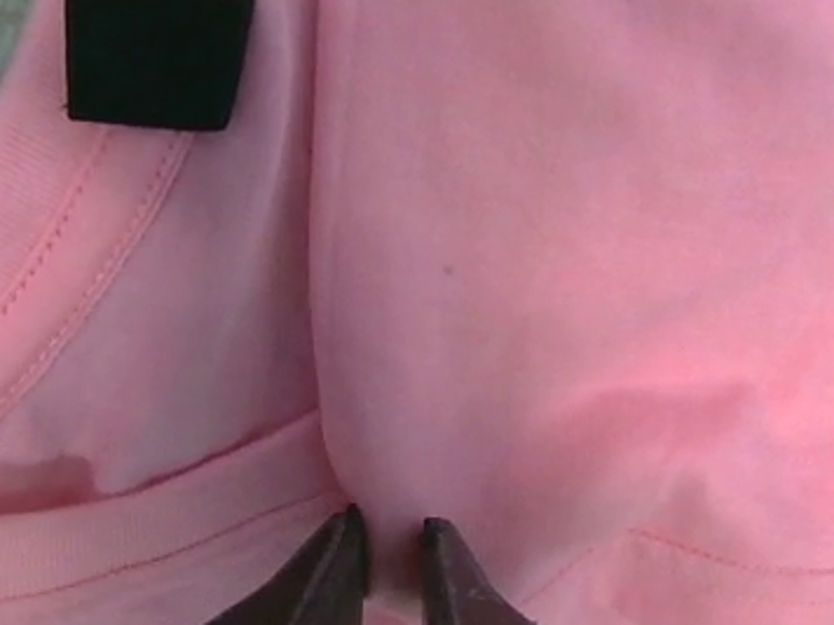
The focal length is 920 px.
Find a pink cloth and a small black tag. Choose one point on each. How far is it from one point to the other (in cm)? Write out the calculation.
Pink cloth: pixel (689, 228), depth ≈ 14.9 cm
Small black tag: pixel (153, 52), depth ≈ 10.6 cm
Offset in the image plane ≈ 7.5 cm
Depth offset = 14.9 - 10.6 = 4.3 cm
Distance = √(offset in the image plane² + depth offset²) = √(7.5² + 4.3²) = 8.6 cm
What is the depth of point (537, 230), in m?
0.14
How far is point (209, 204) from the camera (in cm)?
12.2
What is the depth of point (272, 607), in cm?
10.2
